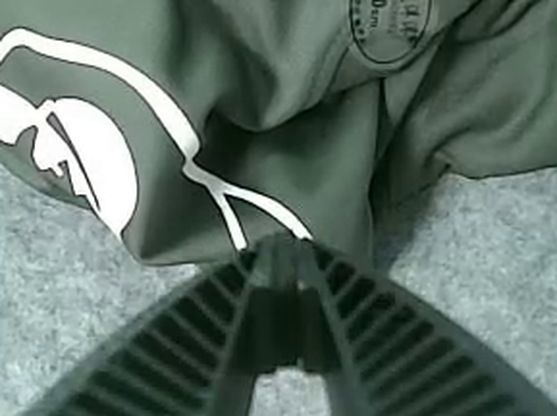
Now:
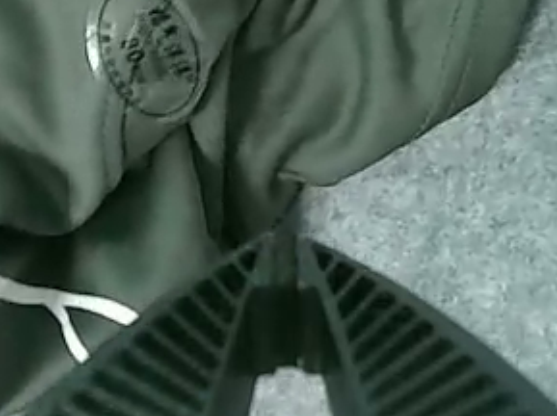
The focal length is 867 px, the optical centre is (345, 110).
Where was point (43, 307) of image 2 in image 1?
[205, 188]
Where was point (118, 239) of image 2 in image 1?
[293, 153]
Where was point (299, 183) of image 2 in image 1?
[447, 167]
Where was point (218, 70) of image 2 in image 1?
[434, 41]
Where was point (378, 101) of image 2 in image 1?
[549, 119]
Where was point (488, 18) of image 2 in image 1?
out of view
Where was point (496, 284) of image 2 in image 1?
out of view
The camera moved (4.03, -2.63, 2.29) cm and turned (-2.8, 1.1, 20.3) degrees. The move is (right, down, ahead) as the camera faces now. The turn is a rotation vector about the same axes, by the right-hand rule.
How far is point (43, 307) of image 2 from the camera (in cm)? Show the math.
Same point in image 1: (205, 188)
Lens distortion: small
With the camera's turn undone = (205, 188) rotated by (2.8, -1.1, -20.3) degrees = (217, 193)
Disparity in x = 217 - 43 = 174 px
Pixels from centre = 217 - 345 = -128 px
Depth = (focal length * move right - pixels from centre * move ahead) / disparity = (867 * 4.03 - (-128) * 2.29) / 174 = (3494.01 - (-293.12)) / 174 = 3787.13 / 174 = 21.8 cm
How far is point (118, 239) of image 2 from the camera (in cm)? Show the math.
Same point in image 1: (293, 153)
Lens distortion: small
With the camera's turn undone = (293, 153) rotated by (2.8, -1.1, -20.3) degrees = (287, 130)
Disparity in x = 287 - 118 = 169 px
Pixels from centre = 287 - 345 = -58 px
Depth = (focal length * move right - pixels from centre * move ahead) / disparity = (867 * 4.03 - (-58) * 2.29) / 169 = (3494.01 - (-132.82)) / 169 = 3626.83 / 169 = 21.5 cm
